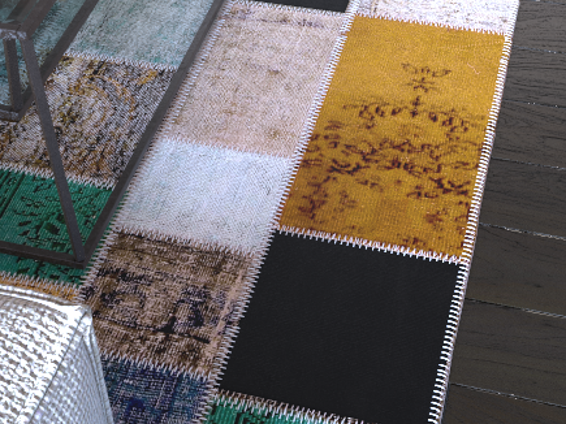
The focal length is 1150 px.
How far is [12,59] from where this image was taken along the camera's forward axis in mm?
1514

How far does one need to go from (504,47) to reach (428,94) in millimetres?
191

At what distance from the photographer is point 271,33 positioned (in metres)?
2.08

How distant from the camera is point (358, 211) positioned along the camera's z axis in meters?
1.76

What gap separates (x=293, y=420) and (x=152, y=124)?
1.96 feet

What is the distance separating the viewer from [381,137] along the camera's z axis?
188 cm

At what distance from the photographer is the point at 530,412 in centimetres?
151

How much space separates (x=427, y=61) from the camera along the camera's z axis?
6.61 ft

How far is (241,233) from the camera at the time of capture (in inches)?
68.0

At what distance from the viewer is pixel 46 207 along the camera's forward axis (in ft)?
5.82

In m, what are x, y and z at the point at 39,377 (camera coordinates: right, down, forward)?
(-0.16, 0.11, 0.77)

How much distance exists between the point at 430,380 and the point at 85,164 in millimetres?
662

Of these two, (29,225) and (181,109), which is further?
(181,109)

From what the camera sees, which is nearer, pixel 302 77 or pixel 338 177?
pixel 338 177

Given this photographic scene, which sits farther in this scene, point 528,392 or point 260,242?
point 260,242

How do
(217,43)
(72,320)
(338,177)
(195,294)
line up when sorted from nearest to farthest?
(72,320)
(195,294)
(338,177)
(217,43)

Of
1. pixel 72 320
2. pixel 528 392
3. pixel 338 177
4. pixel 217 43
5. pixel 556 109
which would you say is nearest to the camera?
pixel 72 320

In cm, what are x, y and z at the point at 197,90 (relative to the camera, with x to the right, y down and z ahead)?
(-15, -21, 197)

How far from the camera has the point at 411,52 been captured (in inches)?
80.0

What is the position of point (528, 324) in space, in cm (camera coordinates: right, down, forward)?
(34, 15, 161)

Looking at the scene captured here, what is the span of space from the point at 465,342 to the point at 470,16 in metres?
0.75

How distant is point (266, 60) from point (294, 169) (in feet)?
0.95

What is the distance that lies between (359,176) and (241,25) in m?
0.45
